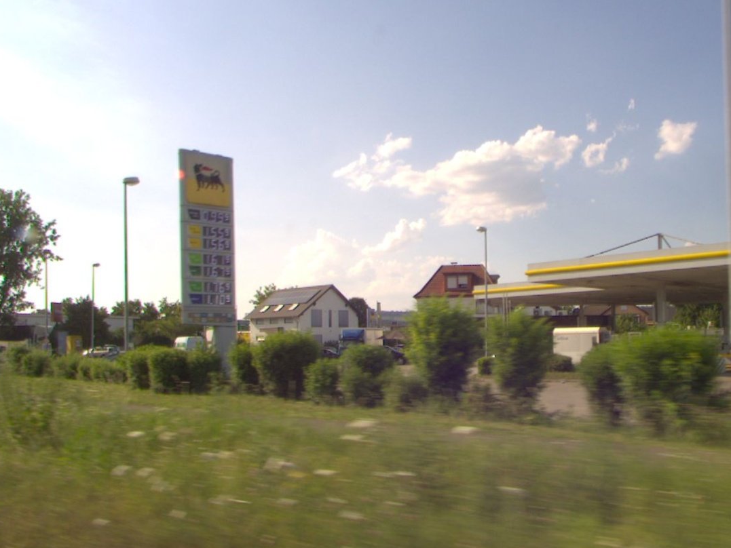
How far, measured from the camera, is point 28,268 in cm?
7918

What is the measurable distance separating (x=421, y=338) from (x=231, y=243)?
9536mm

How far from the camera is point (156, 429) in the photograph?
802cm

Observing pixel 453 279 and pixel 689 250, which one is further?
pixel 453 279

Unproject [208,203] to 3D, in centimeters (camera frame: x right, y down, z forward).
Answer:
(-458, -195, 2064)

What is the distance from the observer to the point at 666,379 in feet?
30.2

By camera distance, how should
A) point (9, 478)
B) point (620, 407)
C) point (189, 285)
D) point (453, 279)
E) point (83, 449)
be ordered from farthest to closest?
1. point (453, 279)
2. point (189, 285)
3. point (620, 407)
4. point (83, 449)
5. point (9, 478)

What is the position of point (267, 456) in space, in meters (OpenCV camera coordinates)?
(-0.94, 1.71, 6.50)

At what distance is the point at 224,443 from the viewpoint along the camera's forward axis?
6.90 m

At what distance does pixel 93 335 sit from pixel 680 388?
7188 cm

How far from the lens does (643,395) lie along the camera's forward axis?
374 inches

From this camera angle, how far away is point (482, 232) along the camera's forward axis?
1518 inches

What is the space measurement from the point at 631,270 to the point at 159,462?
96.0ft

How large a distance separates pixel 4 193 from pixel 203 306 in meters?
66.7

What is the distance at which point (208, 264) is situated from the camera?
20.5 m

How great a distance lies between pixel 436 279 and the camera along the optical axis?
73.3 meters

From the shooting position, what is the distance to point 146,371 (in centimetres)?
2035

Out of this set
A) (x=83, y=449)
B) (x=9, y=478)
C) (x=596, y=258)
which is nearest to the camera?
(x=9, y=478)

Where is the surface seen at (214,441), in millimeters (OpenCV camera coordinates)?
(-1644, 1784, 7452)

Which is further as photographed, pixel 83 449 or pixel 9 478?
pixel 83 449

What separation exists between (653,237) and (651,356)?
29949 millimetres

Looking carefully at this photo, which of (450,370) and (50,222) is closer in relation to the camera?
(450,370)

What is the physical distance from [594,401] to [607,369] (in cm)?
57
